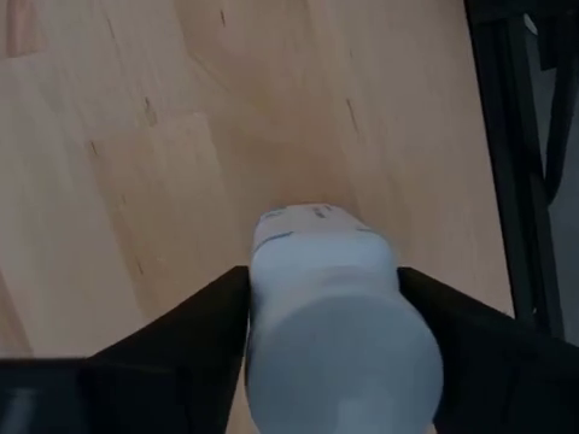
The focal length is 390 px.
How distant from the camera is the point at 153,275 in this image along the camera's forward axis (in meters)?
0.157

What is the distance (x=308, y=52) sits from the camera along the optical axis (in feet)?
0.486

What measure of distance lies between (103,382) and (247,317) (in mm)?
61

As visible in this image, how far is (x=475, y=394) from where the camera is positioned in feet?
0.226

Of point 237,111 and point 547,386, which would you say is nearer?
point 547,386

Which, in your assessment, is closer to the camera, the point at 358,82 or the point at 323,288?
the point at 323,288

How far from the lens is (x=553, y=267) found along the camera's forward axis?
170 millimetres

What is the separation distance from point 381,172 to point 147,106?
0.094 m

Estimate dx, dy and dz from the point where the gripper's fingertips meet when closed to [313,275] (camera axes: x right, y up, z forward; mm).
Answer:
(-6, 8, -27)

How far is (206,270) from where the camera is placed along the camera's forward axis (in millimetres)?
158

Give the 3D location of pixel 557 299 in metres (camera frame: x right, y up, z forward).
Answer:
(0.121, -0.037, 0.173)

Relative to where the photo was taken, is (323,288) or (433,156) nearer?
(323,288)

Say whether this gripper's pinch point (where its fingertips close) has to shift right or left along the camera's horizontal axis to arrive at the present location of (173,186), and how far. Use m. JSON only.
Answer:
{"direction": "left", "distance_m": 0.056}

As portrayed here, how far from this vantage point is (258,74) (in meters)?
0.148

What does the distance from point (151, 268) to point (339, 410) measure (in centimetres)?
10.7

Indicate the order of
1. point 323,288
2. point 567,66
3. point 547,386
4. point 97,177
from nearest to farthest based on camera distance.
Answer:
point 547,386
point 323,288
point 567,66
point 97,177

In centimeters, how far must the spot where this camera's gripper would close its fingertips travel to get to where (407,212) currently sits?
6.8

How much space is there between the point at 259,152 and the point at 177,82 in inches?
1.57

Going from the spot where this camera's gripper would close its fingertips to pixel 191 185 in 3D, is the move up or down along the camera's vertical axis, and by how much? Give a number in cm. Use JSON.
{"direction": "up", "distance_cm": 3.3}

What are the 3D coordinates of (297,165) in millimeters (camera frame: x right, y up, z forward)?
(3, 20, 154)

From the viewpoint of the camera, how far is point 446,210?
16.2cm

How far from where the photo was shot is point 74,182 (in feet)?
0.488

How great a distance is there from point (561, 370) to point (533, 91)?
0.132 metres

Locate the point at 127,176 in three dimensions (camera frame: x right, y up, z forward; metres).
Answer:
(-0.062, 0.015, 0.150)

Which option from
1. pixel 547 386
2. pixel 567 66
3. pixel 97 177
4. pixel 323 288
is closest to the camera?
pixel 547 386

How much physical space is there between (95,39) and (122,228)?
0.070 meters

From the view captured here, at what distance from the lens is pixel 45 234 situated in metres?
0.151
